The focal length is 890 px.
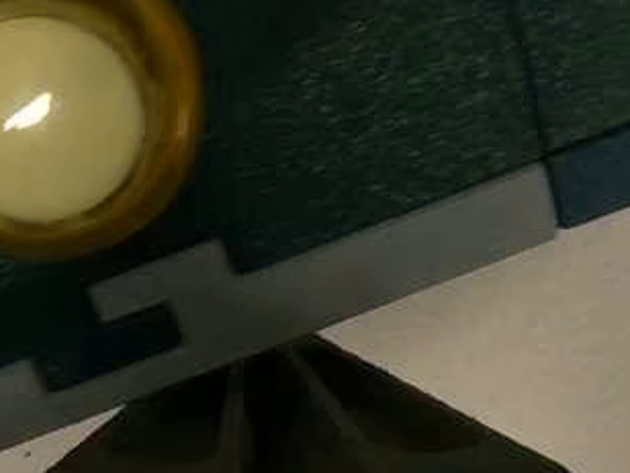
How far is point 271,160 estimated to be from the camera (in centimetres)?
9.8

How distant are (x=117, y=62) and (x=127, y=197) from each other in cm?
1.3

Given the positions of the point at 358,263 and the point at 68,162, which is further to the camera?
the point at 358,263

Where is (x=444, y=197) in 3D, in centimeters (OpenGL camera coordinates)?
(1.5, 0.5, -10.5)

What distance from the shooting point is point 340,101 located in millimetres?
98

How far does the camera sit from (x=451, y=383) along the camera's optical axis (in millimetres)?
220

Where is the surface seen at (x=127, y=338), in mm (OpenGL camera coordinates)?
(-22, -12, -102)

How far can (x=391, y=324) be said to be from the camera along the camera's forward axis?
21.1 centimetres

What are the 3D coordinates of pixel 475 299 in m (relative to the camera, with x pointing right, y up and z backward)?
(0.036, -0.015, -0.213)

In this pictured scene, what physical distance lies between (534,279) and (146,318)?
133 mm

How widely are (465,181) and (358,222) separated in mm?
13

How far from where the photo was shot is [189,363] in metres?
0.105

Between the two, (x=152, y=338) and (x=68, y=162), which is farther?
(x=152, y=338)

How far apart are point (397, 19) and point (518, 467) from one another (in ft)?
0.155

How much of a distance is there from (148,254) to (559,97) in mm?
50

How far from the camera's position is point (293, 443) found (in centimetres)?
11.2

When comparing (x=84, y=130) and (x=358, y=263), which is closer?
(x=84, y=130)

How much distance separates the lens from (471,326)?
8.49 inches

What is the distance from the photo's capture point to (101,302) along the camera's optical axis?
0.099 m

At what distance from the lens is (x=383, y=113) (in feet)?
0.327
